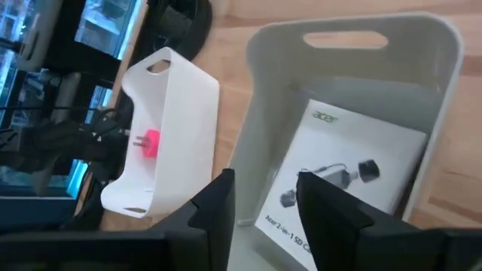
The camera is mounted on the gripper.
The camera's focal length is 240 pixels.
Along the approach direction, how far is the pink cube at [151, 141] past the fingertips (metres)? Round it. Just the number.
0.23
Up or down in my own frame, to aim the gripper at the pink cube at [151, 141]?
down
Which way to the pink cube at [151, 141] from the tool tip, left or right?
left
